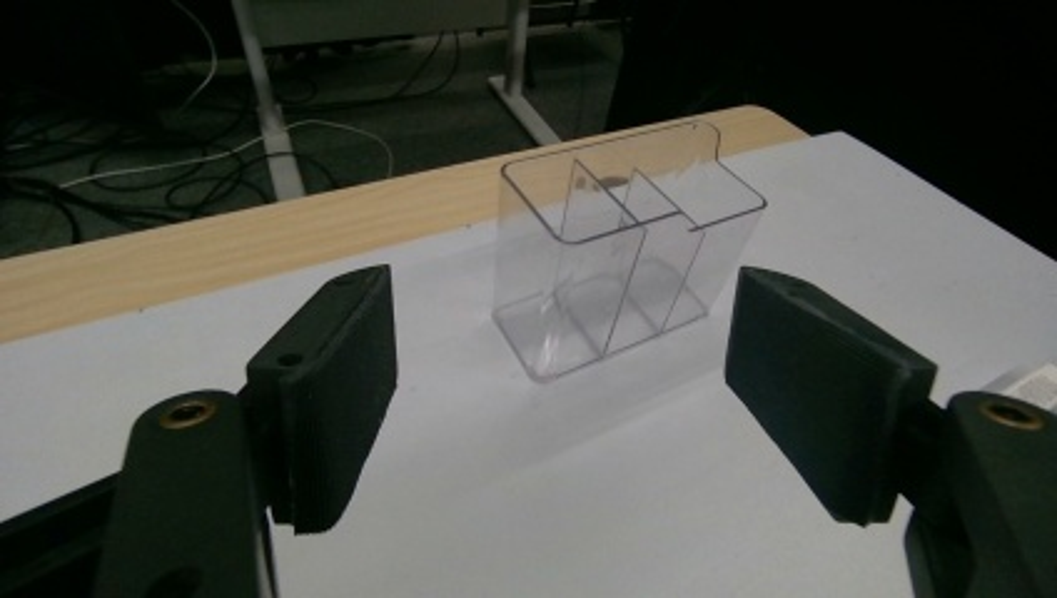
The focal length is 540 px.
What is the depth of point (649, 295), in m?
0.28
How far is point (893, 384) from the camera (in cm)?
7.0
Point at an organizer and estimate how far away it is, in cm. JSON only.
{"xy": [624, 255], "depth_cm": 24.2}
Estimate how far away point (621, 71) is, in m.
1.43
